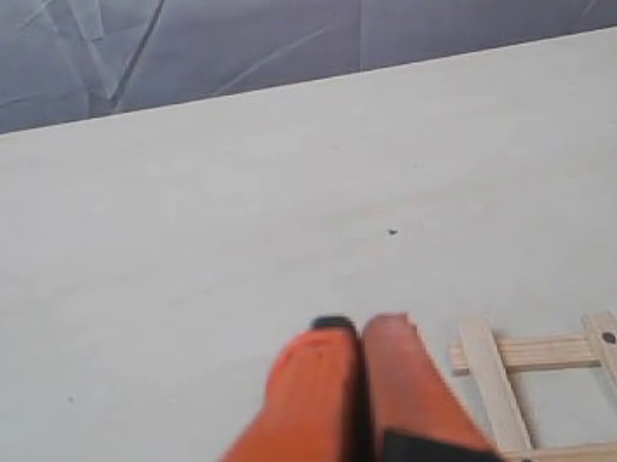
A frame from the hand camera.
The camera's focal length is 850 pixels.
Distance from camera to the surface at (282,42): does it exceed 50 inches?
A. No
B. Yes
A
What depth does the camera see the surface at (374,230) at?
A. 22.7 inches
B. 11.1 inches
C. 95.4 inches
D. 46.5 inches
A
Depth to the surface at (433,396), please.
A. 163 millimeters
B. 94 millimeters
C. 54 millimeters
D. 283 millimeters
B
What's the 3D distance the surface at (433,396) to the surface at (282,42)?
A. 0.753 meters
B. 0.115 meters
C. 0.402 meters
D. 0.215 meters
A
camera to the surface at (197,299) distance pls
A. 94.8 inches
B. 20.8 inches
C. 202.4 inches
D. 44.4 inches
B
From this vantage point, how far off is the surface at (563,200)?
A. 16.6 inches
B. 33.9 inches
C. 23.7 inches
C
